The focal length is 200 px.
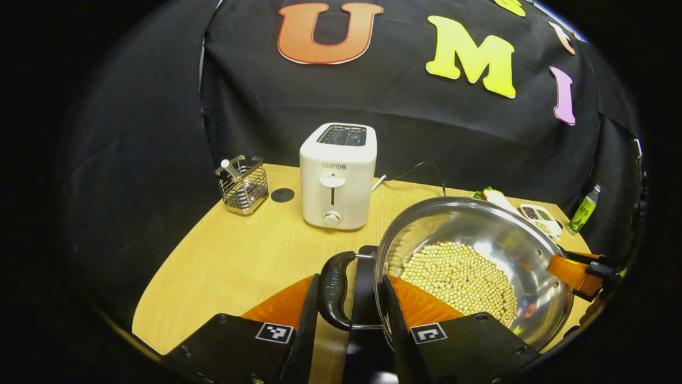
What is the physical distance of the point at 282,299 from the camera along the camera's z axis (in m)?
0.103

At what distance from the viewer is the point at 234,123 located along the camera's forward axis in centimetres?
54.8

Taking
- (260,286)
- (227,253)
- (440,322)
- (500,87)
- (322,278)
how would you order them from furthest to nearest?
(500,87) → (227,253) → (260,286) → (322,278) → (440,322)

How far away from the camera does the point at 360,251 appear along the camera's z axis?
0.892ft

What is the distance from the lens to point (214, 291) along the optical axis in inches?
8.39

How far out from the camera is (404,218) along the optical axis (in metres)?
0.199

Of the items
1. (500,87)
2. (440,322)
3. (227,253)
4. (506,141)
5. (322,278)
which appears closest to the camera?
(440,322)

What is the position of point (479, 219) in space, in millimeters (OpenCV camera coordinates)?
(189, 44, 224)

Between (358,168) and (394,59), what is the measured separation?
0.446 m

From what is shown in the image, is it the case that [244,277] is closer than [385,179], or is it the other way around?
[244,277]

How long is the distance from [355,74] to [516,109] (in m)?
0.578

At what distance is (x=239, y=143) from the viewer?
1.910 feet

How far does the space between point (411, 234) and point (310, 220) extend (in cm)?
19.4

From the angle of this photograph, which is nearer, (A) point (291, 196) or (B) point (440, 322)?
(B) point (440, 322)

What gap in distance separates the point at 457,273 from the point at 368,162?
0.686 ft

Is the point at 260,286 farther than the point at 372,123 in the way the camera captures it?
No

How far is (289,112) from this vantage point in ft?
1.775

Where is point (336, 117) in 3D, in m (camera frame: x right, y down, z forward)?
(-0.017, -0.248, 0.554)

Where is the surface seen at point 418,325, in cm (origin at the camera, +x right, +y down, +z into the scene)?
(3.5, 7.2, 6.9)

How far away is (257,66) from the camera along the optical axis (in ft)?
1.496

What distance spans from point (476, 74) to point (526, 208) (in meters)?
0.522

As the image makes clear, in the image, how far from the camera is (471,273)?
18.9 cm

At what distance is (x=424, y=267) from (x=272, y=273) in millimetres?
210
